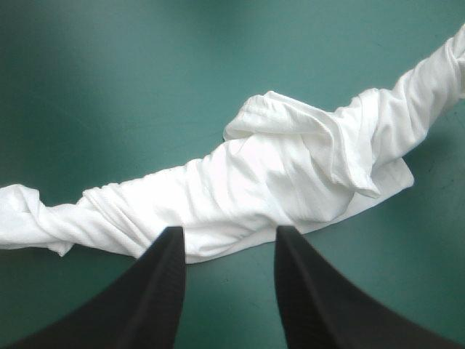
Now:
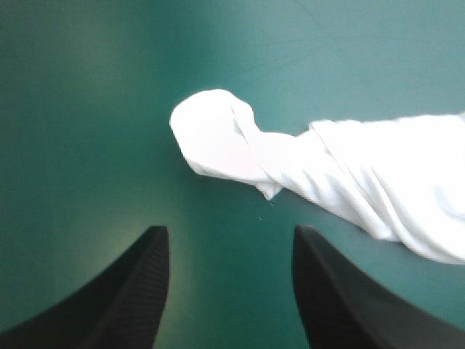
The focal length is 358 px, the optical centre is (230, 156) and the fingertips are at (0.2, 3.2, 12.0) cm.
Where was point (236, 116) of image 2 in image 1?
[26, 200]
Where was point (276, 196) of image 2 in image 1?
[68, 252]
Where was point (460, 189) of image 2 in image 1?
[186, 208]
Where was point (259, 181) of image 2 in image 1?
[48, 242]
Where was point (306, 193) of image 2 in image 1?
[84, 240]
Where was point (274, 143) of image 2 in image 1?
[54, 211]
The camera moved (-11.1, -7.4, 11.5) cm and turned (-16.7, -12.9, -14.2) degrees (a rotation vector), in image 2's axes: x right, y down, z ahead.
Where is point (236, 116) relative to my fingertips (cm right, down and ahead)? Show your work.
Same point in image 1: (26, 200)
Lens distortion: small
Without the rotation = (26, 200) rotated by (16.7, 12.9, 14.2) degrees = (127, 58)
Disparity in x = 127 - 236 = -109 px
Pixels from centre = 127 - 230 = -103 px
Depth = (focal length × move right - pixels from centre × move ahead) / disparity = (358 × (-11.1) - (-103) × 11.5) / (-109) = (-3973.8 - (-1184.5)) / (-109) = -2789.3 / (-109) = 25.6 cm
Right of the camera = (x - centre x) × depth / focal length = (236 - 230) × 25.6 / 358 = 0.4 cm
Down from the camera = (y - centre y) × depth / focal length = (116 - 156) × 25.6 / 358 = -2.9 cm
Offset = (right, down, depth) - fingertips = (0.4, -2.9, 25.6) - (0.2, 3.2, 12.0) = (0.2, -6.1, 13.6) cm
Is that point where the fingertips would close? no
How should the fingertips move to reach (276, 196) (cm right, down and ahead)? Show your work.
Same point in image 1: (68, 252)
Lens distortion: small
Without the rotation = (68, 252) rotated by (16.7, 12.9, 14.2) degrees = (155, 114)
Disparity in x = 155 - 276 = -121 px
Pixels from centre = 155 - 230 = -75 px
Depth = (focal length × move right - pixels from centre × move ahead) / disparity = (358 × (-11.1) - (-75) × 11.5) / (-121) = (-3973.8 - (-862.5)) / (-121) = -3111.3 / (-121) = 25.7 cm
Right of the camera = (x - centre x) × depth / focal length = (276 - 230) × 25.7 / 358 = 3.3 cm
Down from the camera = (y - centre y) × depth / focal length = (196 - 156) × 25.7 / 358 = 2.9 cm
Offset = (right, down, depth) - fingertips = (3.3, 2.9, 25.7) - (0.2, 3.2, 12.0) = (3.1, -0.3, 13.7) cm
Is that point where the fingertips would close? no
